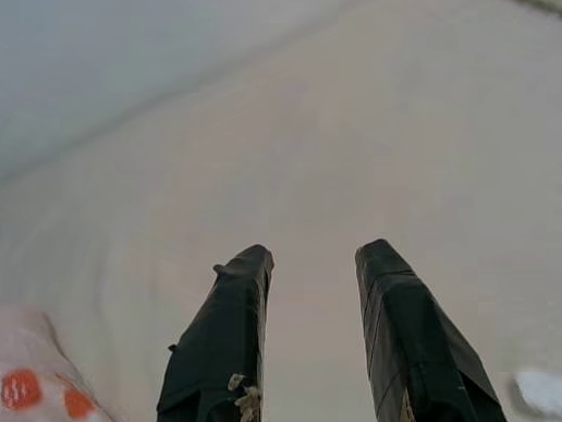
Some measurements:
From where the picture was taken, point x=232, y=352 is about 7 cm away.
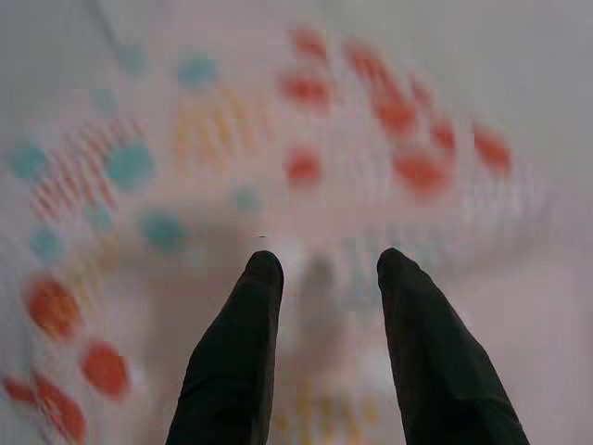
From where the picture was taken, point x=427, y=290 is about 8 cm away.
